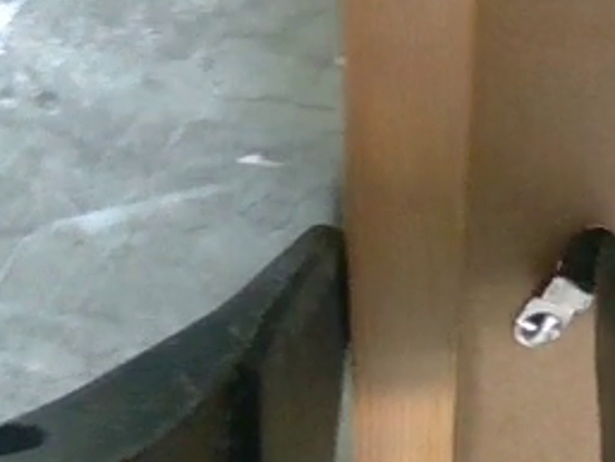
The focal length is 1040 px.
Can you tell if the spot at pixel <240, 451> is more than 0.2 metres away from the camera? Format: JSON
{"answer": false}

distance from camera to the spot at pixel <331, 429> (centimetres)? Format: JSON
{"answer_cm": 12.9}

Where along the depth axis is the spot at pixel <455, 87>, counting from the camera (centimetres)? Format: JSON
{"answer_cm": 12.3}

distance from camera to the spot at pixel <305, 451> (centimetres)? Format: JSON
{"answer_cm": 11.3}

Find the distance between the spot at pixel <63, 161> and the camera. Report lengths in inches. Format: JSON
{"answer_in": 6.0}

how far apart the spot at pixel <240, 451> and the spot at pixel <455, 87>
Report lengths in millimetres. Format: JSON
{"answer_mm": 54}

